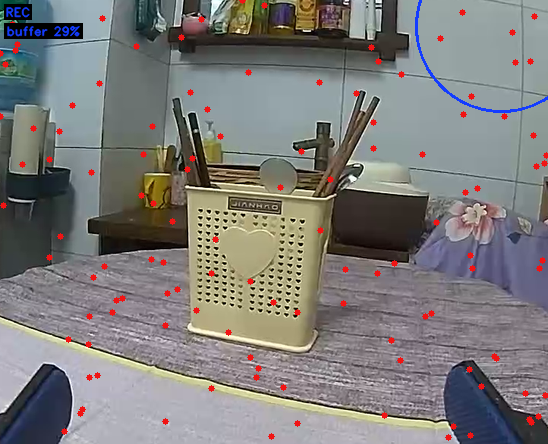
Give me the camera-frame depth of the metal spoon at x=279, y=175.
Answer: 0.417 meters
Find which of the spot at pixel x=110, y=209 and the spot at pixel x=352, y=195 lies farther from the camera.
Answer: the spot at pixel x=110, y=209
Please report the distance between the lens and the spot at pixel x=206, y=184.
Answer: 0.470 meters
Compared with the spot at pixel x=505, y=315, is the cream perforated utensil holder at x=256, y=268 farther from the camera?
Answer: no
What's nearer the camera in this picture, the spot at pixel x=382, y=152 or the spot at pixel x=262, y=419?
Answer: the spot at pixel x=262, y=419
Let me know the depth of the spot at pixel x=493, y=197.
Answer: 1.374 meters
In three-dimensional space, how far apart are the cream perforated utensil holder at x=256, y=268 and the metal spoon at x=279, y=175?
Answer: 0.093 meters
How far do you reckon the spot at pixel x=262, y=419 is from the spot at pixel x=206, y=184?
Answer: 0.242 meters
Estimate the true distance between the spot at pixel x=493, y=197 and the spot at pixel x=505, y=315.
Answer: 0.923 meters
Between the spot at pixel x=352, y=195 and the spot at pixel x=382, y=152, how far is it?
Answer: 0.503 meters
